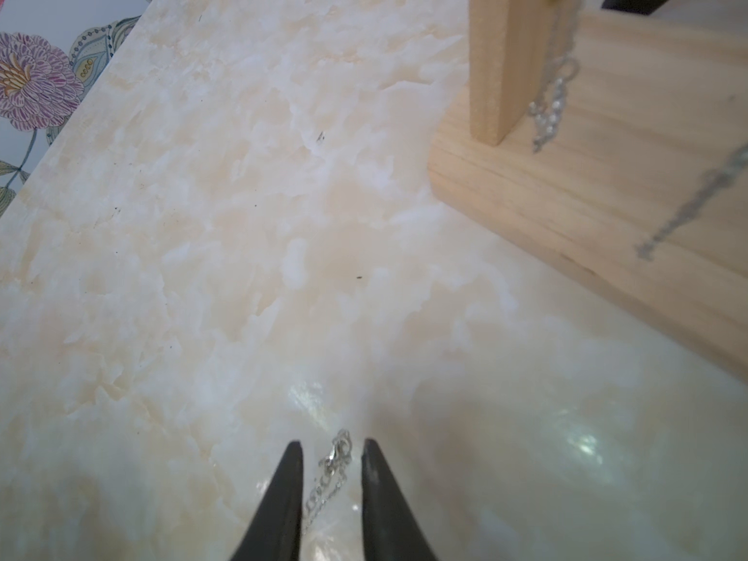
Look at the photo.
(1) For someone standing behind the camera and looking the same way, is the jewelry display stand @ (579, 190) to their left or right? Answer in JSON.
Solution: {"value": "right"}
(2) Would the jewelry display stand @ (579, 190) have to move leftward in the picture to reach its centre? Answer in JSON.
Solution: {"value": "yes"}
